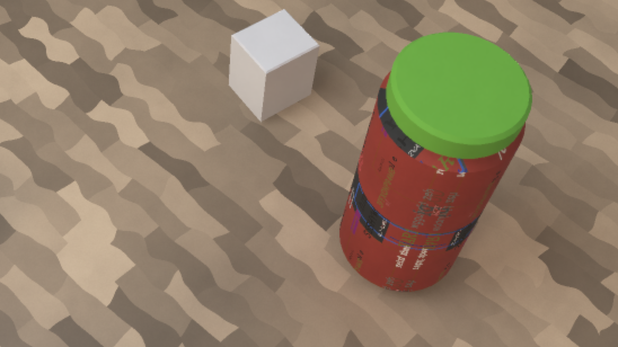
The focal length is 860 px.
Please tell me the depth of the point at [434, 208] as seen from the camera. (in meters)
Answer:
That's 0.415 meters.
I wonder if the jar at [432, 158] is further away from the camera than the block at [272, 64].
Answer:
Nope
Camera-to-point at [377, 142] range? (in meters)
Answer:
The point at [377, 142] sits about 0.409 meters away.
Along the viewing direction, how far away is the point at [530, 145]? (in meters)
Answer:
It's roughly 0.566 meters from the lens.
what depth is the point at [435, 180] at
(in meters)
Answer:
Estimated at 0.395 meters.
